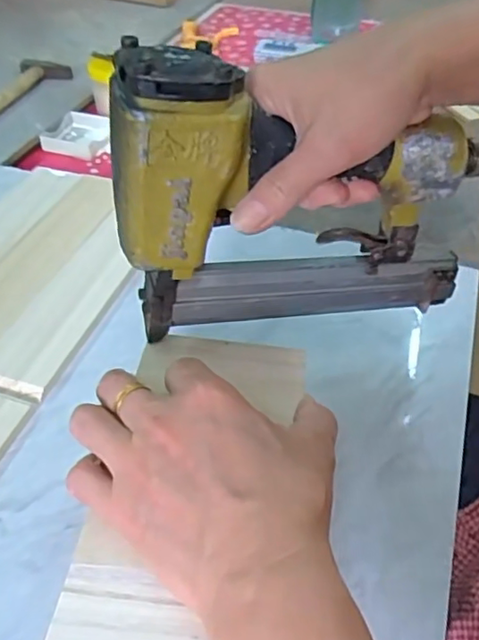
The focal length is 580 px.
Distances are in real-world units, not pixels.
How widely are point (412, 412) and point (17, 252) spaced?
0.363m

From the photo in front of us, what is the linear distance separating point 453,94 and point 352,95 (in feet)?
0.208

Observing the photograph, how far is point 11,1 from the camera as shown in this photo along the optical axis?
105.5 cm

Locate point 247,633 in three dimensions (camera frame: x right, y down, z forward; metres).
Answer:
(0.003, 0.109, 0.209)

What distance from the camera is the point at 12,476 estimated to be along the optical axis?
369 mm

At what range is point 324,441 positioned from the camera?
29.2cm

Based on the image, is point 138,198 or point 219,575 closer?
point 219,575

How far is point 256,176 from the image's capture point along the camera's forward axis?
0.297 m

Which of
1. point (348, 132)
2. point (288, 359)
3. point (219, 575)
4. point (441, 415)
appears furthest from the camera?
point (441, 415)

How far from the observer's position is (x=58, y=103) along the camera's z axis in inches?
30.03

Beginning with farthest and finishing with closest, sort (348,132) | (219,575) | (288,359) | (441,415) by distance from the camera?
1. (441,415)
2. (288,359)
3. (348,132)
4. (219,575)

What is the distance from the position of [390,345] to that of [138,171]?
0.268 m

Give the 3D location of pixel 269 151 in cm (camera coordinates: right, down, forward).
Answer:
(1.5, -8.5, 29.1)

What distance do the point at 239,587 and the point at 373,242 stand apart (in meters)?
0.226

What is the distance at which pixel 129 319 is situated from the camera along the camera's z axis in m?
0.464

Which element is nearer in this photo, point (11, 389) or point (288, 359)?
point (288, 359)

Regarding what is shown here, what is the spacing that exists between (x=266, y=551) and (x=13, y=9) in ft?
3.666

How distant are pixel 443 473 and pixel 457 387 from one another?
72 millimetres

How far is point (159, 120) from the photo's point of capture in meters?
0.249

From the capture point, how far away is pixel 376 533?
35.1 cm

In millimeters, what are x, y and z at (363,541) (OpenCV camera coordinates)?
(72, 128, 348)

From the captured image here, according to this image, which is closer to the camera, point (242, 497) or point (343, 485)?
point (242, 497)

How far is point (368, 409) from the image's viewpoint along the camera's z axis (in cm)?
41.3
